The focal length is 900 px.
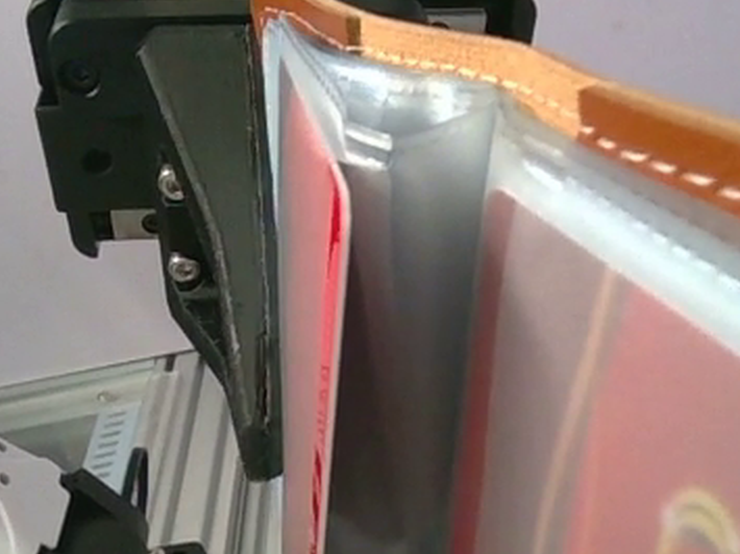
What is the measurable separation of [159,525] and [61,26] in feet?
1.647

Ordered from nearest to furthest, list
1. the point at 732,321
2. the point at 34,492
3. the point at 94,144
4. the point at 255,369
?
the point at 732,321, the point at 255,369, the point at 94,144, the point at 34,492

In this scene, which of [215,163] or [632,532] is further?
[215,163]

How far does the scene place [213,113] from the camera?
0.151 meters

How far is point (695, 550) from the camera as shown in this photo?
0.203ft

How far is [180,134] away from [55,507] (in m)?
0.317

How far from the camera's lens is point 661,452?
0.208 feet

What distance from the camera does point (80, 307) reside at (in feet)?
2.380

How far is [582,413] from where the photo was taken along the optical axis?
7.0cm

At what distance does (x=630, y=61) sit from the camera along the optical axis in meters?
0.606

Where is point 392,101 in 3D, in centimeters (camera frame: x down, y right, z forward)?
(-1.6, 0.2, 8.1)

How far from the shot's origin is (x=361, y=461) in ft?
0.304

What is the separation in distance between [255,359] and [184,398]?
59.6cm

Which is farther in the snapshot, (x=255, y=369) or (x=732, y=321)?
(x=255, y=369)

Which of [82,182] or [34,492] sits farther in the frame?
[34,492]

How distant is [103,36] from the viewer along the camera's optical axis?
163 mm

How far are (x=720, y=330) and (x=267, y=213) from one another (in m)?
0.092

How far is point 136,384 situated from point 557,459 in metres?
0.698

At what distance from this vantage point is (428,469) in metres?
0.092

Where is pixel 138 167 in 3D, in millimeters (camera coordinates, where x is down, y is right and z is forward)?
(-22, -47, 179)

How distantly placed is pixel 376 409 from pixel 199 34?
9.5 centimetres

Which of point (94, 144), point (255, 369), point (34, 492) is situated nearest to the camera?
point (255, 369)

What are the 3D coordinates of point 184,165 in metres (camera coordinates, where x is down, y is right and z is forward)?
(-0.018, -0.030, 0.145)
